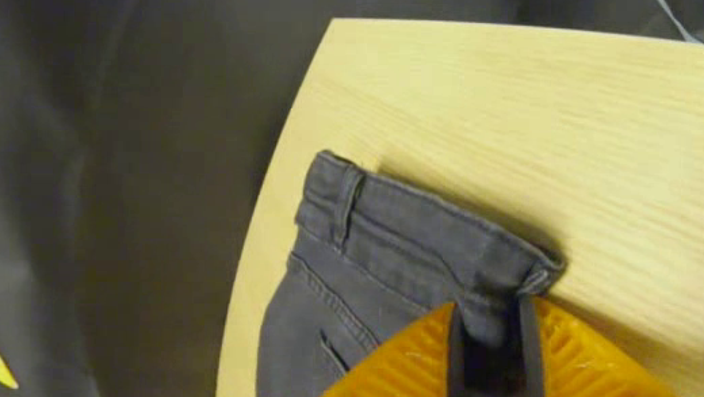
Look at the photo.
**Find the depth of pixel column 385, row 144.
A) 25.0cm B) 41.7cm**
A

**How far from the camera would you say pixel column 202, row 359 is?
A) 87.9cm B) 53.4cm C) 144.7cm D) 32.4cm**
B

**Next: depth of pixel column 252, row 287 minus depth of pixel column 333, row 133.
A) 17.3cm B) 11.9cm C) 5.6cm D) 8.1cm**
B

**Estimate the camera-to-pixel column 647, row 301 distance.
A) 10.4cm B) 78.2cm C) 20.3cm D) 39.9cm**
A

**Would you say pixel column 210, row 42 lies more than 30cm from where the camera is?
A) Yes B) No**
A

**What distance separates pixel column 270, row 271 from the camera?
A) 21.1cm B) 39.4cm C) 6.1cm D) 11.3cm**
B

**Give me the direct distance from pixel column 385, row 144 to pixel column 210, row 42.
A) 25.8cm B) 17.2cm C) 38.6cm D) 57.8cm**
A

